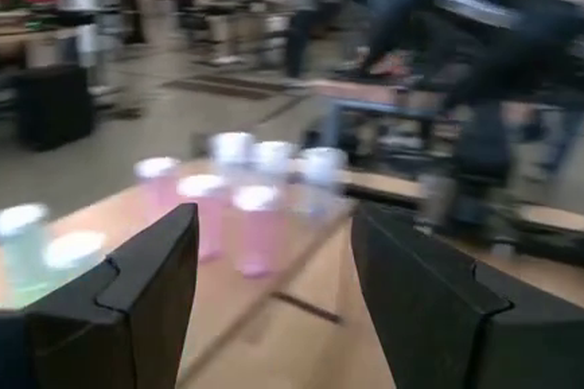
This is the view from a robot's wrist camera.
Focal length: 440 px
Operator: What's the approach distance from the fingertips to the pink bottle at <257, 199>? Reply in plain English.
Robot: Along the gripper's pointing direction, the pink bottle at <257, 199> lies ahead of the fingertips by 17.8 centimeters.
Operator: Does the ray from the fingers go within 4.8 centimeters of the pink bottle at <257, 199>?
Robot: no
